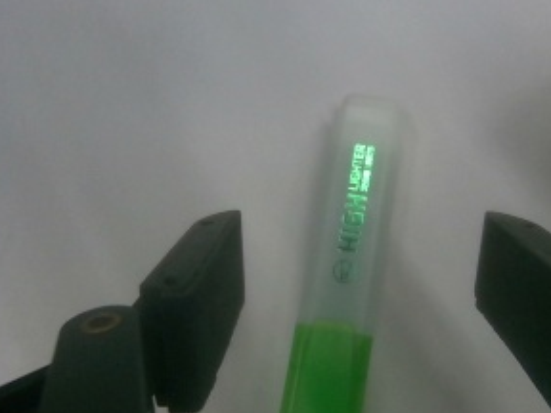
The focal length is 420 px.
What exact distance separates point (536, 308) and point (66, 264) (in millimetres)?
149

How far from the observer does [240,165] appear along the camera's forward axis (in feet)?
0.519

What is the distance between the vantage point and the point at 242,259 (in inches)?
4.04

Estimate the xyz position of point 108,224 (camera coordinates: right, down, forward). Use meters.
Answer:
(-0.060, 0.007, 0.159)

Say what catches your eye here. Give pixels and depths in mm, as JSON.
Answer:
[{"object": "green highlighter", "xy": [347, 268], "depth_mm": 127}]

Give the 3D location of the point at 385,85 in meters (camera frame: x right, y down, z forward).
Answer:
(0.043, -0.048, 0.159)

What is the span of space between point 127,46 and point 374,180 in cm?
12.0

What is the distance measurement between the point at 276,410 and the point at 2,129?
0.495 ft

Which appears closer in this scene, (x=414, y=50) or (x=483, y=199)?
(x=483, y=199)

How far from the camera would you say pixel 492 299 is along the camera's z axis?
8.7cm

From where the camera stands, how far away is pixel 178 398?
0.071 m

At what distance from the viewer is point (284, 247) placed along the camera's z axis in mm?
146

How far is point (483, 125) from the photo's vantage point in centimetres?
14.9

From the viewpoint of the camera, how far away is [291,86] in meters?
0.165

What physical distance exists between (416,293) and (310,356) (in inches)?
1.64

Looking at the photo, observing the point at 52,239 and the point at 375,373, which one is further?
the point at 52,239

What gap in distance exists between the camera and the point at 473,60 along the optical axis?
0.515ft

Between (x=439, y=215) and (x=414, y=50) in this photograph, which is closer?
(x=439, y=215)
